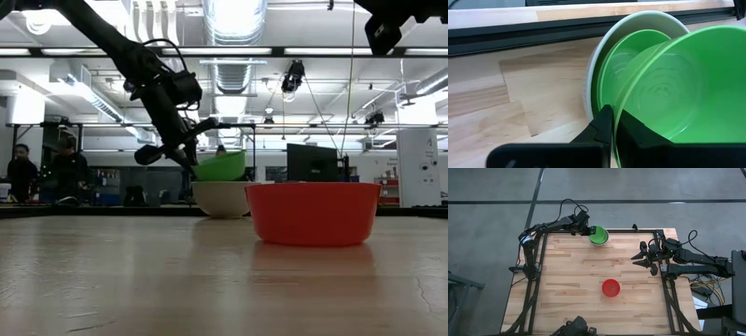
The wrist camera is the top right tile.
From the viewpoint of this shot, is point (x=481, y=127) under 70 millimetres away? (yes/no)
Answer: No
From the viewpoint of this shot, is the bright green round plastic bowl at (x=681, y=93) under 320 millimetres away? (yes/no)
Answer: Yes
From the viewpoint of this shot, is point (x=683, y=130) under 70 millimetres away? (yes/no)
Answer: No
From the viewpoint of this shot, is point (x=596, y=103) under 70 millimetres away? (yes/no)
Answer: No
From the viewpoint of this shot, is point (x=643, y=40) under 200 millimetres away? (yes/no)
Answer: Yes
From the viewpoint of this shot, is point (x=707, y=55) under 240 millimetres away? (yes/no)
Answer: Yes
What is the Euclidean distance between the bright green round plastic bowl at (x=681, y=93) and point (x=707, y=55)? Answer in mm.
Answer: 39 millimetres
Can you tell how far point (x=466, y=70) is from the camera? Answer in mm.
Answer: 142 millimetres
